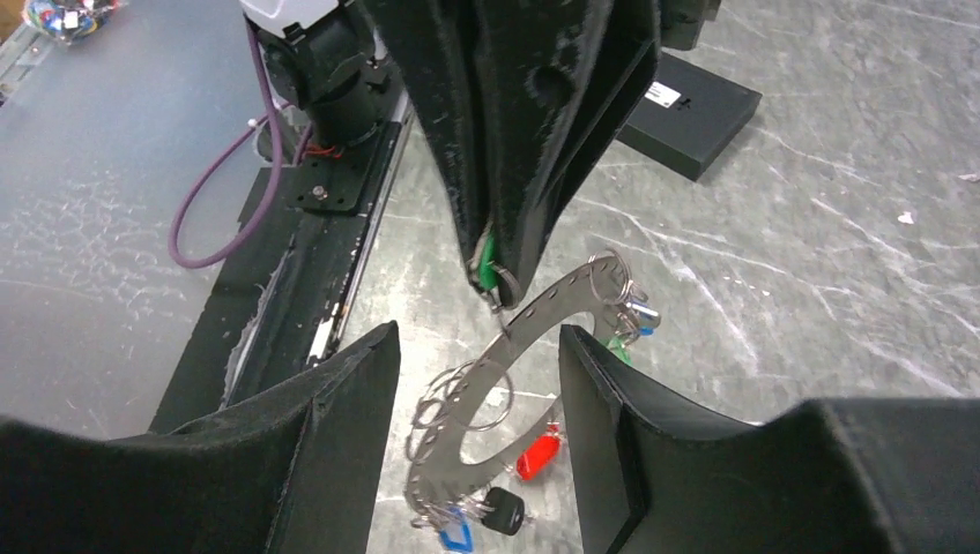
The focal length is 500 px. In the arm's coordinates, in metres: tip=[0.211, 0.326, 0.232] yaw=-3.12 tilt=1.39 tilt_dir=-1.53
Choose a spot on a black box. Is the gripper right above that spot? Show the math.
Black box: pixel (696, 109)
Spot straight below the gripper: (522, 459)
Gap right in the image ≈ 0.161 m
Gap up in the image ≈ 0.289 m
Image right, in the arm's axes = (cos(yaw), sin(yaw)) = (cos(-3.12), sin(-3.12)) = (-1.000, -0.022)
Image up, in the arm's axes = (-sin(yaw), cos(yaw)) = (0.022, -1.000)
Move = gap right × image right + gap up × image up = 0.161 × (-1.000, -0.022) + 0.289 × (0.022, -1.000) = (-0.155, -0.293) m
Goal = tip + move = (0.211, 0.326) + (-0.155, -0.293) = (0.056, 0.033) m
Distance to move = √((-0.155)² + (-0.293)²) = 0.331 m
Lined up (within 0.02 m)? 0.331 ≥ 0.02, so no
